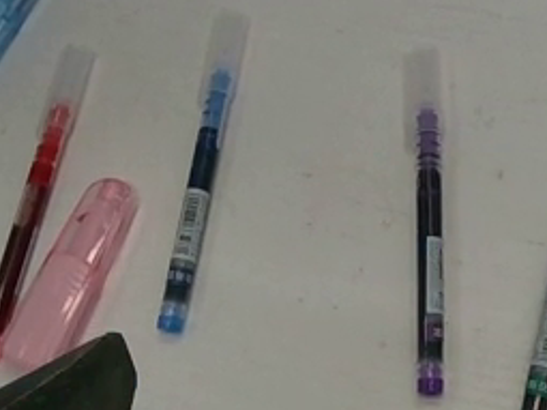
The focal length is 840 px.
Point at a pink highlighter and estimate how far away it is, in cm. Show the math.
Location: (76, 271)
Endpoints: (44, 261), (103, 291)
Size in the image = √((103 - 44)² + (291 - 261)²) = 66 px
Actual size ≈ 2.7 cm
Depth = focal length · actual size / size in the image = 840 · 2.7 / 66 = 34.4 cm
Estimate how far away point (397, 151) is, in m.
0.338
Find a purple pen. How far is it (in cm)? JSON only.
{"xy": [427, 224], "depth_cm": 31.9}
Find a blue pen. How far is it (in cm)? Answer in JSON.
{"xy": [196, 200], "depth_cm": 33.8}
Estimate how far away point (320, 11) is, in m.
0.365
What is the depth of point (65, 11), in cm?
38.8
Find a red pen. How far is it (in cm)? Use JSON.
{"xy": [33, 224], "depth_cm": 35.2}
